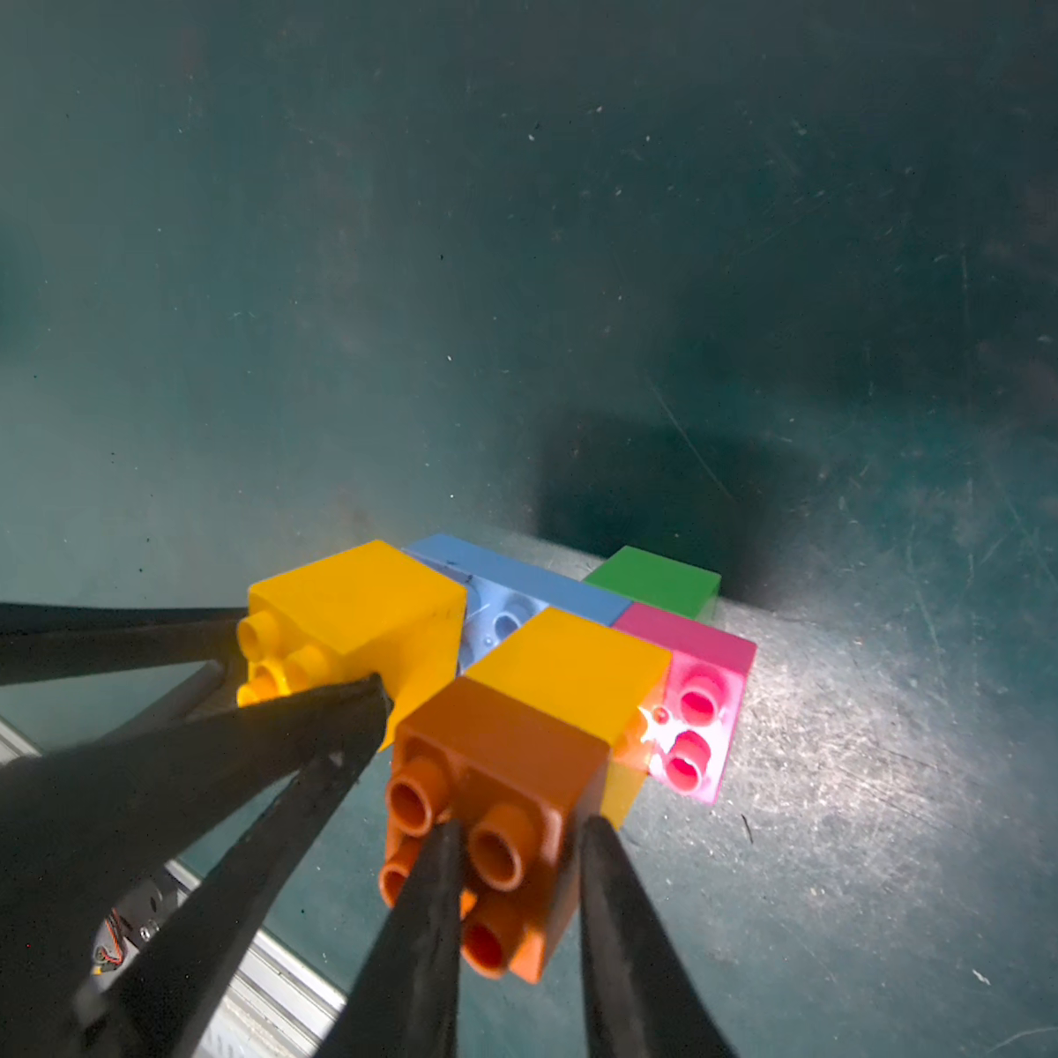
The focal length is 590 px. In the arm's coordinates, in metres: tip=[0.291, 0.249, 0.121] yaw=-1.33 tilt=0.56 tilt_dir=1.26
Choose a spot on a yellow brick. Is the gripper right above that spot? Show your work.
Yellow brick: at (361, 614)
Going straight down, the gripper lands at: (506, 859)
Gap right in the image ≈ -0.045 m
Gap up in the image ≈ 0.026 m
Image right, in the arm's axes = (cos(yaw), sin(yaw)) = (cos(-1.33), sin(-1.33)) = (0.238, -0.971)
Image up, in the arm's axes = (-sin(yaw), cos(yaw)) = (0.971, 0.238)
Move = gap right × image right + gap up × image up = -0.045 × (0.238, -0.971) + 0.026 × (0.971, 0.238) = (0.015, 0.050) m
Target = tip + move = (0.291, 0.249) + (0.015, 0.050) = (0.306, 0.299) m
Length of the move = √(0.015² + 0.050²) = 0.052 m
Lined up (within 0.02 m)? 0.052 ≥ 0.02, so no
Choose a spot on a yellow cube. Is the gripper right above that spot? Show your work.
Yellow cube: at (577, 670)
Going straight down, the gripper lands at: (506, 859)
Gap right in the image ≈ 0.002 m
Gap up in the image ≈ 0.021 m
Image right, in the arm's axes = (cos(yaw), sin(yaw)) = (cos(-1.33), sin(-1.33)) = (0.238, -0.971)
Image up, in the arm's axes = (-sin(yaw), cos(yaw)) = (0.971, 0.238)
Move = gap right × image right + gap up × image up = 0.002 × (0.238, -0.971) + 0.021 × (0.971, 0.238) = (0.021, 0.003) m
Target = tip + move = (0.291, 0.249) + (0.021, 0.003) = (0.312, 0.252) m
Length of the move = √(0.021² + 0.003²) = 0.021 m
Lined up (within 0.02 m)? 0.021 ≥ 0.02, so no
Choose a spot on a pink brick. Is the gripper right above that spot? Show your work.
Pink brick: at (696, 721)
Going straight down, the gripper lands at: (506, 859)
Gap right in the image ≈ 0.020 m
Gap up in the image ≈ 0.006 m
Image right, in the arm's axes = (cos(yaw), sin(yaw)) = (cos(-1.33), sin(-1.33)) = (0.238, -0.971)
Image up, in the arm's axes = (-sin(yaw), cos(yaw)) = (0.971, 0.238)
Move = gap right × image right + gap up × image up = 0.020 × (0.238, -0.971) + 0.006 × (0.971, 0.238) = (0.011, -0.018) m
Target = tip + move = (0.291, 0.249) + (0.011, -0.018) = (0.302, 0.231) m
Length of the move = √(0.011² + (-0.018)²) = 0.021 m
Lined up (within 0.02 m)? 0.021 ≥ 0.02, so no
